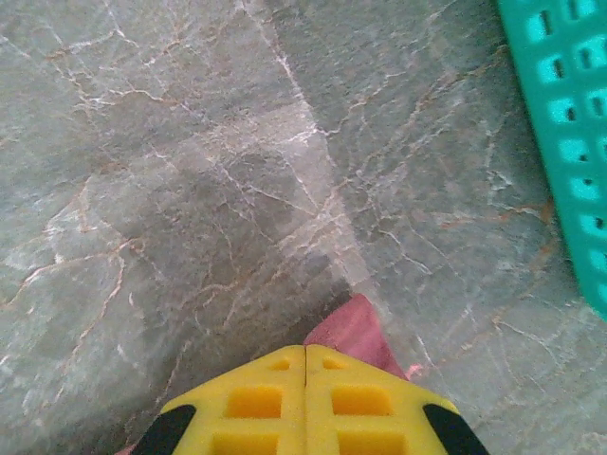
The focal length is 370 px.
The photo places point (144, 73) at a depth of nine centimetres.
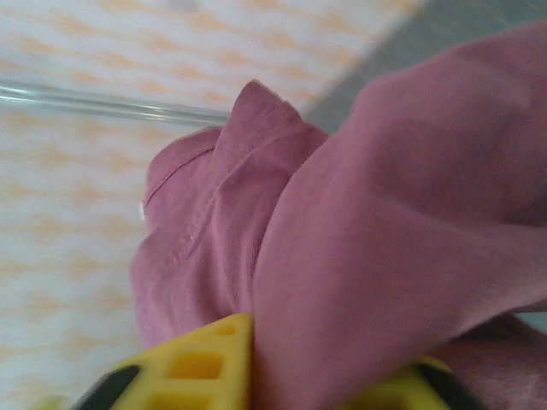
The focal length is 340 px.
The photo places point (391, 235) at a depth of seven centimetres.
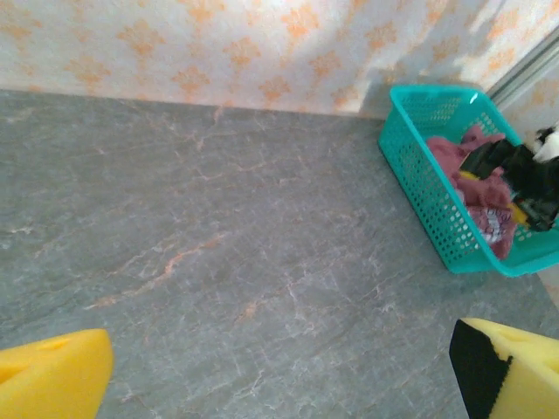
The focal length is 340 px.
The photo places point (85, 155) at a depth of forty-six centimetres.
